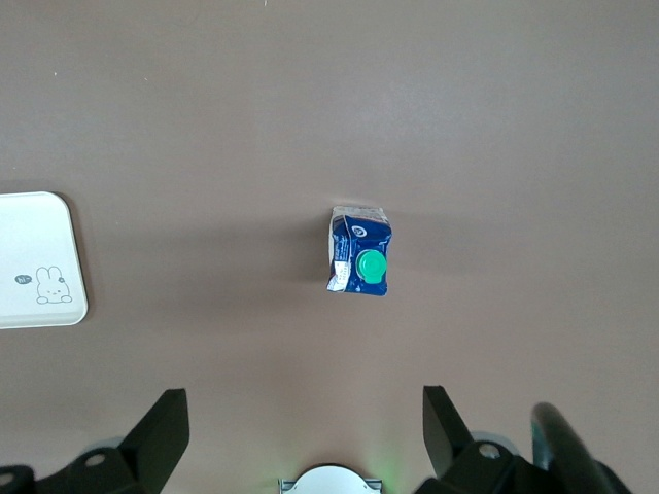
The camera sees the surface at column 154, row 187 at a depth of 24.1 inches.
The camera's distance to the surface at column 334, row 395 comes out to 26.9 inches.
The distance between the lens and the surface at column 116, row 126 is 23.4 inches.
